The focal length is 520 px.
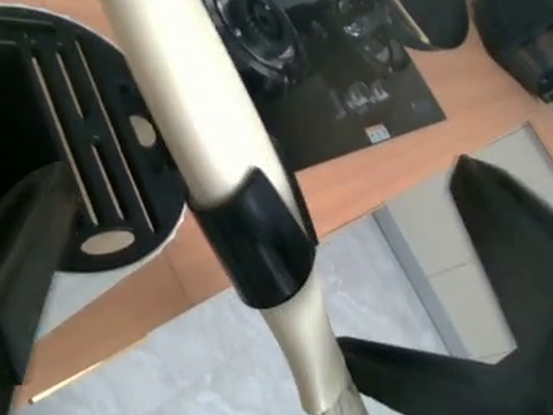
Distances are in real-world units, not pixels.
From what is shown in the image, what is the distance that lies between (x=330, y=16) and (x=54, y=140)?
37.25 inches

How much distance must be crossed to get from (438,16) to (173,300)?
3.896ft

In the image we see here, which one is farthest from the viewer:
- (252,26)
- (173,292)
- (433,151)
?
(433,151)

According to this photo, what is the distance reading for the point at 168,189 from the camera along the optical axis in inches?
10.21

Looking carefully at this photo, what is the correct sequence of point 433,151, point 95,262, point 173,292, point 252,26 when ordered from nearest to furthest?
point 95,262, point 173,292, point 252,26, point 433,151

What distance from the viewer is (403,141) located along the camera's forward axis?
1.12 metres

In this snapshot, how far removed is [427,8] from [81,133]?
4.452 ft

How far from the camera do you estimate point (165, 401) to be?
131.2cm

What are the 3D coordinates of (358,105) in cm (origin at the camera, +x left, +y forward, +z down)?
(-15.6, 101.8, -20.0)

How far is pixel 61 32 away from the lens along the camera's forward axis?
0.802ft

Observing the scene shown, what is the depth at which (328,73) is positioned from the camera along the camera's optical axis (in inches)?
37.75

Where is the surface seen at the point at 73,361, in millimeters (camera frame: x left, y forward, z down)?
(157, 383, 119)

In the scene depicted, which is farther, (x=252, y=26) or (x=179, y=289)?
(x=252, y=26)

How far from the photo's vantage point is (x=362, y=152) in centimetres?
95.7

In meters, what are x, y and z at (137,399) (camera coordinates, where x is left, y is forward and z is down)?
(0.349, 1.252, 0.478)

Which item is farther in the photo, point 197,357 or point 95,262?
point 197,357

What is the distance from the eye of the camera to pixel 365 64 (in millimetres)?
1104

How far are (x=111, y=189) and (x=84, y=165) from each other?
17 millimetres

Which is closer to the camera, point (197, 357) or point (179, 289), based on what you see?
point (179, 289)

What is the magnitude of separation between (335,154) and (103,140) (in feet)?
2.18

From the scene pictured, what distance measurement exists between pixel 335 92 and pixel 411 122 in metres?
0.32

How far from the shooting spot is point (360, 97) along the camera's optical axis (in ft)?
3.37

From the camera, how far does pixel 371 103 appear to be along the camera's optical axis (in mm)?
1068
